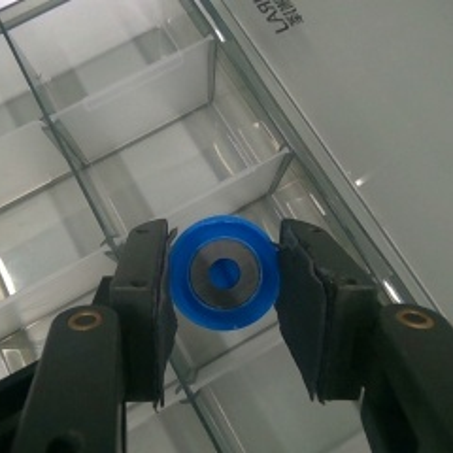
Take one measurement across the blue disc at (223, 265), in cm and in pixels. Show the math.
Actual size ≈ 2.6 cm
Endpoints: (223, 216), (223, 329)
Size in the image = 329 − 216 = 113 px
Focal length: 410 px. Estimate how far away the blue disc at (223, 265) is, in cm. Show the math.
Depth = focal length × actual size ÷ size in the image = 410 × 2.6 ÷ 113 = 9.4 cm
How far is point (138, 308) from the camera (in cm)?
6.7
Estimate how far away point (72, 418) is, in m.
0.047
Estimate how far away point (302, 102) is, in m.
0.175
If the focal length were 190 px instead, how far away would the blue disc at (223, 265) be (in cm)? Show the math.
Depth = focal length × actual size ÷ size in the image = 190 × 2.6 ÷ 113 = 4.4 cm
